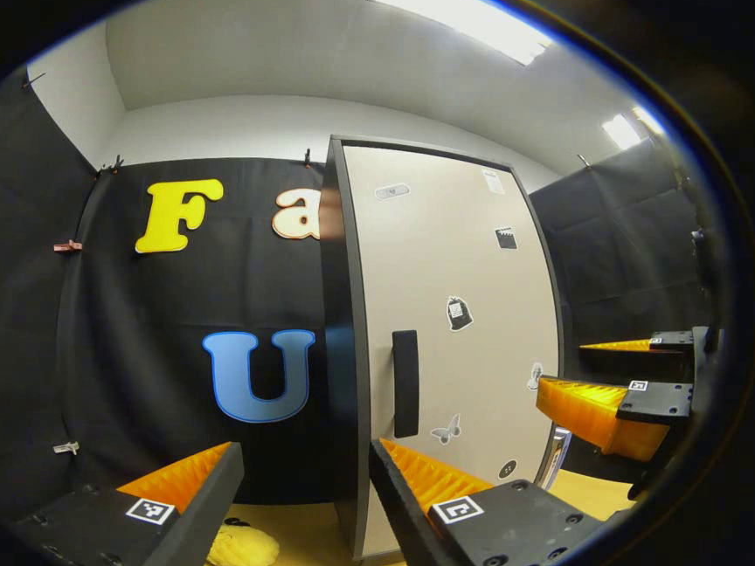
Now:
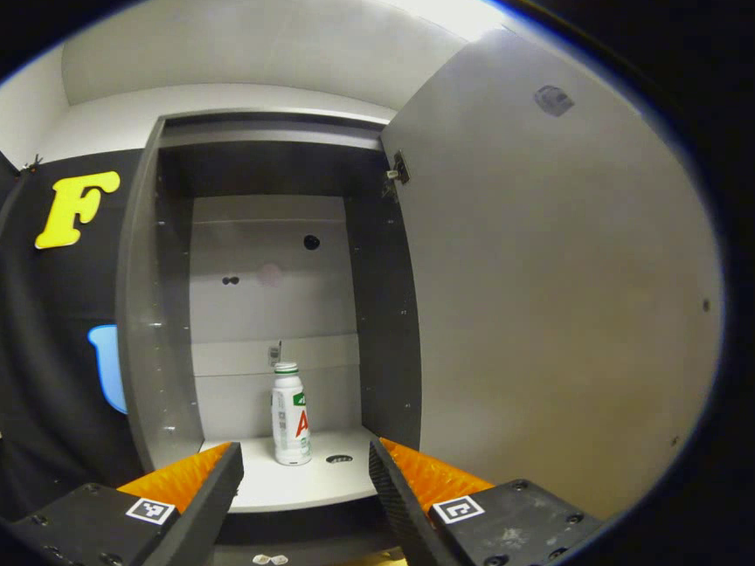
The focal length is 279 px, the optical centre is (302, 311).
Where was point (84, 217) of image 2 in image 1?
[191, 224]
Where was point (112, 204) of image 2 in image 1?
[221, 214]
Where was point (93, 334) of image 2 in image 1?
[208, 342]
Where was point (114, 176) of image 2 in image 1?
[216, 183]
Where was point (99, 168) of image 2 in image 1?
[195, 174]
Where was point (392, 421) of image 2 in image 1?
hidden
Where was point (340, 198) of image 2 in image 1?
hidden
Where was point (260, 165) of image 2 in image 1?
hidden
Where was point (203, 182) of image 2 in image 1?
hidden
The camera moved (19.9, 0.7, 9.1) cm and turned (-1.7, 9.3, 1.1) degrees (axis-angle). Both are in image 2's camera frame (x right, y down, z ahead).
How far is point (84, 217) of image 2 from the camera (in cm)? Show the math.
Match in image 1: (191, 224)
Lens distortion: too large to triangulate
Depth by eye ≈ 63.3 cm
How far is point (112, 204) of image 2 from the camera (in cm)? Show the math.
Match in image 1: (221, 214)
Lens distortion: too large to triangulate
Depth by eye ≈ 66.5 cm
